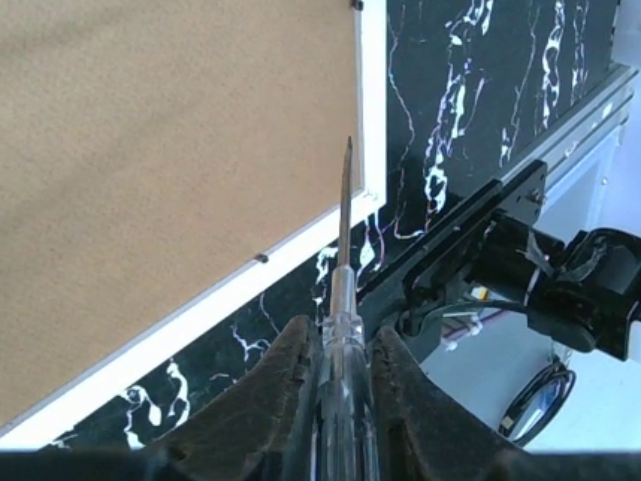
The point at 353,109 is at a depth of 33.0 cm.
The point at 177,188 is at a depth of 25.5 cm.
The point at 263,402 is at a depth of 9.2 cm.
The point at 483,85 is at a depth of 44.4 cm.
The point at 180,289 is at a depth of 28.0 cm.
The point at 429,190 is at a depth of 44.8 cm.
